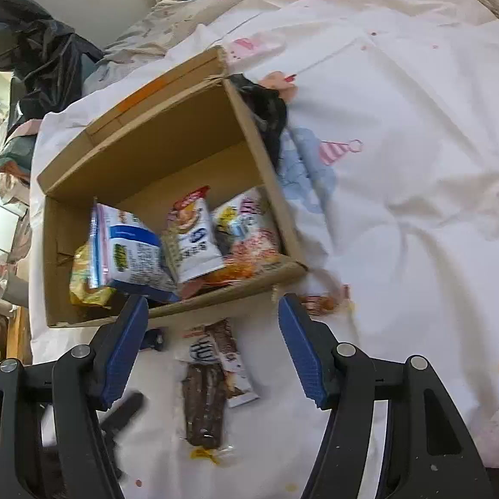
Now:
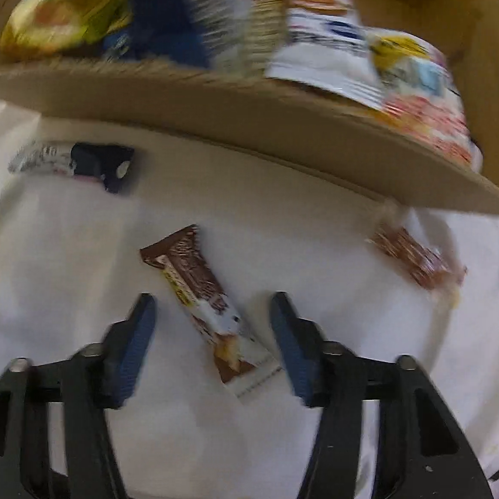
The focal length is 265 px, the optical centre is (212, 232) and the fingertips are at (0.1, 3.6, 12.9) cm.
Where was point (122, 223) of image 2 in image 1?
[170, 361]
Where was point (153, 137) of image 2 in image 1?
[165, 318]
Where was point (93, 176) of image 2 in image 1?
[148, 347]
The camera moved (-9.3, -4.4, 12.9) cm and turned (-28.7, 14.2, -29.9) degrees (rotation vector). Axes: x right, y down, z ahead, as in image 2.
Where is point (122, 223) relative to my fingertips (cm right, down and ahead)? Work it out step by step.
In image 1: (170, 361)
Lens distortion: too large to triangulate
Depth by eye ≈ 13.6 cm
Right of the camera ≈ -4.8 cm
Down from the camera ≈ -0.4 cm
From the fingertips = (right, down, depth) − fingertips = (-4.8, -0.4, 13.6) − (0.1, 3.6, 12.9) = (-4.9, -4.0, 0.7) cm
Would the fingertips close on that exact spot? no
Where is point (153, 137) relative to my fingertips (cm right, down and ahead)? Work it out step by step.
In image 1: (165, 318)
Lens distortion: small
Without the rotation = (165, 318) rotated by (28.7, -14.2, 29.9) degrees = (90, 132)
Shift in x = 90 − 153 = -63 px
Pixels from centre = 90 − 212 = -122 px
Depth = (focal length × move right − pixels from centre × move ahead) / shift = (265 × (-9.3) − (-122) × 12.9) / (-63) = (-2464.5 − (-1573.8)) / (-63) = -890.7 / (-63) = 14.1 cm
Right of the camera ≈ -3.4 cm
Down from the camera ≈ -5.4 cm
From the fingertips = (right, down, depth) − fingertips = (-3.4, -5.4, 14.1) − (0.1, 3.6, 12.9) = (-3.5, -9.0, 1.2) cm
Would the fingertips close on that exact spot? no
